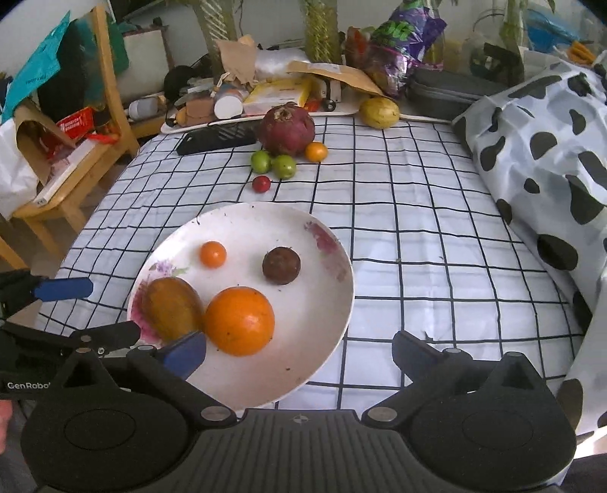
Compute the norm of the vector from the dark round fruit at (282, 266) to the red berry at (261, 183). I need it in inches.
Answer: Best guess: 5.6 in.
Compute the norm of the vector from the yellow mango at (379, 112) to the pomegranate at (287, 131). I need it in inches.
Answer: Best guess: 6.1 in.
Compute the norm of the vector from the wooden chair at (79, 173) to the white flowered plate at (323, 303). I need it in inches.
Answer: Best guess: 31.4 in.
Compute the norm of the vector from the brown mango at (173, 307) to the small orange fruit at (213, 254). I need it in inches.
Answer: Best guess: 2.8 in.
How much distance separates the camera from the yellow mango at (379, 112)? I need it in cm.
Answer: I'd say 37.6 cm.
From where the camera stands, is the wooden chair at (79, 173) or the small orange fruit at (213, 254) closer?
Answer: The nearer one is the small orange fruit.
